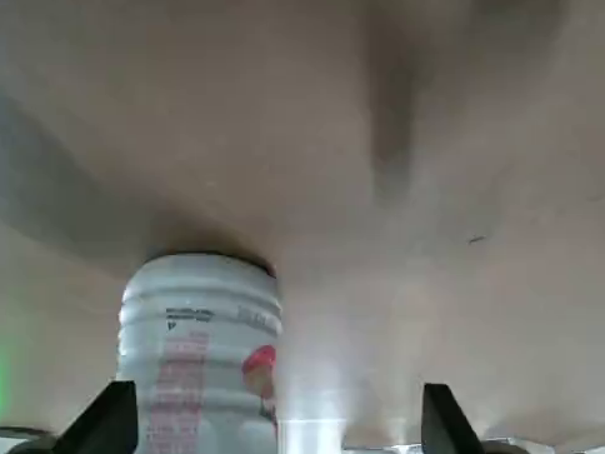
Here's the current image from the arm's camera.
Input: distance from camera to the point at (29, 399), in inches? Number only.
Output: 19.1
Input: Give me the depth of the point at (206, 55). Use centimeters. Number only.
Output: 10.6
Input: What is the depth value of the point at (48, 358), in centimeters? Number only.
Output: 33.3
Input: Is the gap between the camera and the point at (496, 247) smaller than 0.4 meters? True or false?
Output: True
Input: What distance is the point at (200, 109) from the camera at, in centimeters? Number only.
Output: 12.2
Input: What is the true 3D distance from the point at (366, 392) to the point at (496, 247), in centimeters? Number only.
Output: 28.1
